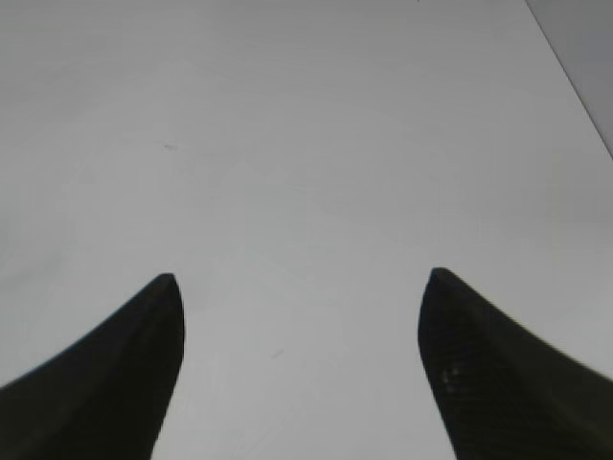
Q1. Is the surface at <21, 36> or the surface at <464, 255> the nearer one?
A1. the surface at <464, 255>

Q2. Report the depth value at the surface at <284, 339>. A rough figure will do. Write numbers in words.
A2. thirty-three centimetres

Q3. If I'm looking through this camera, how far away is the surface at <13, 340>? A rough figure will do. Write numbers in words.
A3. thirty-three centimetres

